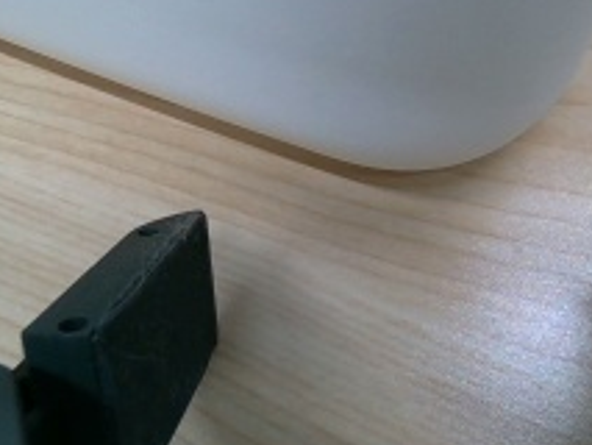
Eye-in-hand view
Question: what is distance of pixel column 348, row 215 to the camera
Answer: About 11 centimeters.

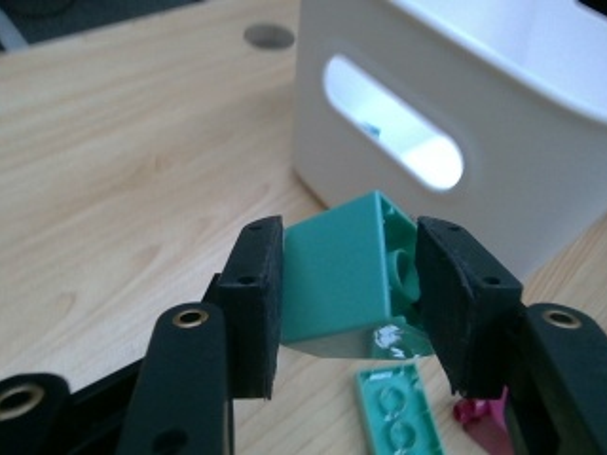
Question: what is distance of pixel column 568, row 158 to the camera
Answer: About 13 centimeters.

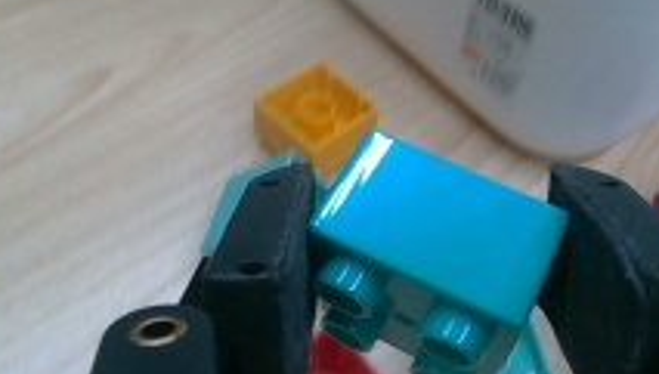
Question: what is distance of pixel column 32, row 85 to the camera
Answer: About 26 centimeters.

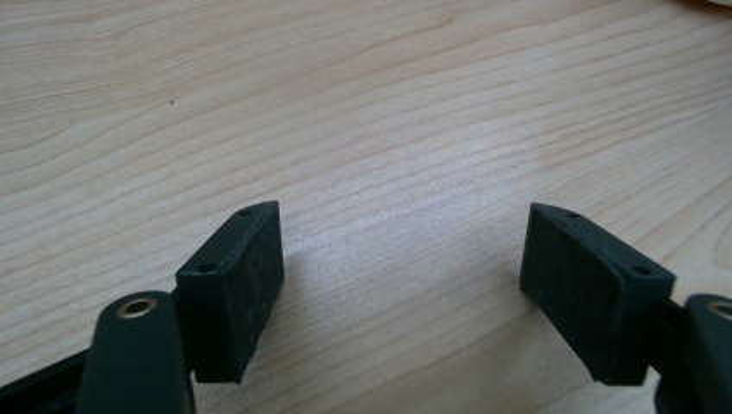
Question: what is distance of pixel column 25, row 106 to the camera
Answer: About 14 centimeters.

